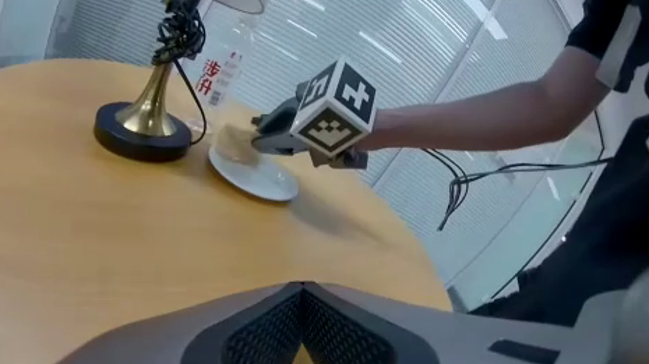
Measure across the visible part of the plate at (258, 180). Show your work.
Actual size ~ 15.2 cm
Edges: (210, 150), (296, 193)
Size in pixels = sqrt((296 - 210)**2 + (193 - 150)**2) = 96 px
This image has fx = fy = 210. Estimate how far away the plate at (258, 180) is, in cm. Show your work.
Distance from the camera = focal length * actual size / size in pixels = 210 * 15.2 / 96 = 33.2 cm
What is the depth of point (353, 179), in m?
0.702
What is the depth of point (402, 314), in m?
0.072
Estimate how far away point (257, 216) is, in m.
0.255
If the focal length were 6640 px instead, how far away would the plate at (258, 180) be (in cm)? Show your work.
Distance from the camera = focal length * actual size / size in pixels = 6640 * 15.2 / 96 = 1051.3 cm
